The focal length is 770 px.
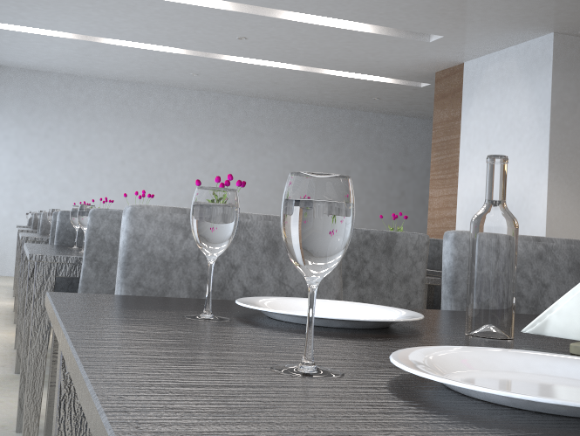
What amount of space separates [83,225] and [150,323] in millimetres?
1542

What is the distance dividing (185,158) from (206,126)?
1.66 feet

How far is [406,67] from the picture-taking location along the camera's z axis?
7.81m

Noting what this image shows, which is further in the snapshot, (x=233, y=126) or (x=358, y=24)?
(x=233, y=126)

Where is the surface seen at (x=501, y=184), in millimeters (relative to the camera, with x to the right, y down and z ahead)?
(233, -37, 863)

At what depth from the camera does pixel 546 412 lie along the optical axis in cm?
48

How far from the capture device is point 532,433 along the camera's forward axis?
0.42m

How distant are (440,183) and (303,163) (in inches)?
116

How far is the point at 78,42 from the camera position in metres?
7.56

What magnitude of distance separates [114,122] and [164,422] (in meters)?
9.45

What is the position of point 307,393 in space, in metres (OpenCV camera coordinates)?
(0.01, 0.11, 0.48)

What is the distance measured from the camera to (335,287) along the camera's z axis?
1.30 metres

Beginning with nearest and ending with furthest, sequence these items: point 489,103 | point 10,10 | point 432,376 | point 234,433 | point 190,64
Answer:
point 234,433 < point 432,376 < point 10,10 < point 489,103 < point 190,64

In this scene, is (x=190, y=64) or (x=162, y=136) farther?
(x=162, y=136)

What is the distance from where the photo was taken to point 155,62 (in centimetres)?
829

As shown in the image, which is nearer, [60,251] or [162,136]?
[60,251]

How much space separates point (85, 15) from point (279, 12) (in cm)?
171

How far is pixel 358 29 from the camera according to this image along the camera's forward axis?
6.53 meters

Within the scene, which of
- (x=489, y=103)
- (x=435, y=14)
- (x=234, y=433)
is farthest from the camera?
(x=489, y=103)

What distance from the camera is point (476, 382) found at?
1.81ft

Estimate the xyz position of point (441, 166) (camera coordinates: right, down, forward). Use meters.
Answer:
(1.50, -0.52, 7.73)

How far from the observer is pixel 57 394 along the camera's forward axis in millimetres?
934

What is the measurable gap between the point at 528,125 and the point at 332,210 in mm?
6305
